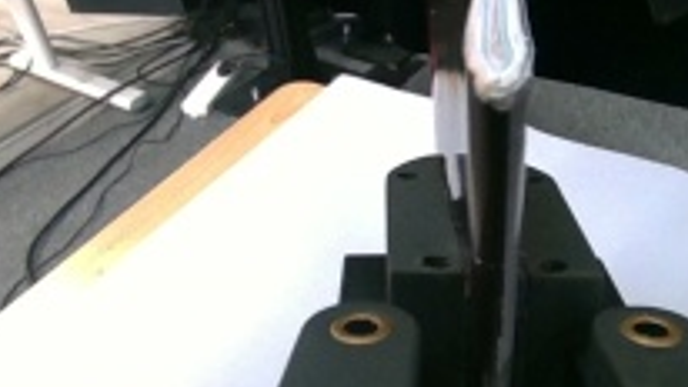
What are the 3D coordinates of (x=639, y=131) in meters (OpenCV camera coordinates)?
(0.636, -0.133, 1.508)

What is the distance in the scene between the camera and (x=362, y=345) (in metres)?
0.072

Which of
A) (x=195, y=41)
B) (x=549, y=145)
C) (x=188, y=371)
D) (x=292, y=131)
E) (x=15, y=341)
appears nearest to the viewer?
(x=188, y=371)

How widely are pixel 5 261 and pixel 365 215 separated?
4.039 feet

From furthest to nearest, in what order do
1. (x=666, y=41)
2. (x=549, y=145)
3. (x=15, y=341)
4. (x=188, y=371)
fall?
(x=666, y=41) > (x=549, y=145) > (x=15, y=341) > (x=188, y=371)

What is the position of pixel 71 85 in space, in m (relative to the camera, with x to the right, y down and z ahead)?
(-0.711, -0.283, 2.006)

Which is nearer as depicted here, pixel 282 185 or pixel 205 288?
pixel 205 288

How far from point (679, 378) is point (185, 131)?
1782mm

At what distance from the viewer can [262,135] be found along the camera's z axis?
0.627 meters

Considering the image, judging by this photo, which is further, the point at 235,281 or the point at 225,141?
the point at 225,141

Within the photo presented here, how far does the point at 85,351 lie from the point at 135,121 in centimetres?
147.8

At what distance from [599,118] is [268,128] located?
44.41 inches

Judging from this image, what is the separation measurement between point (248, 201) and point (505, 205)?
470 millimetres

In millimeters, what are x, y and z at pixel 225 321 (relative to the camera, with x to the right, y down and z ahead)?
(-71, 78, 445)

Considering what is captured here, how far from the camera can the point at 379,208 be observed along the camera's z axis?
507 millimetres

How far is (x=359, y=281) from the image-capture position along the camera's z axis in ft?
0.319

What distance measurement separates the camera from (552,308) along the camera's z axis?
0.268 ft

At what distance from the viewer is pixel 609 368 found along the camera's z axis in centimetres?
6.8

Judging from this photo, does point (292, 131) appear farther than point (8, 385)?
Yes

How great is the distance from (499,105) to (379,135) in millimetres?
514

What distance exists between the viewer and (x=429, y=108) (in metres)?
0.592

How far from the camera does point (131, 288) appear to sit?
0.479 m

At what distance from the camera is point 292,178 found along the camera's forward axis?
0.546 m
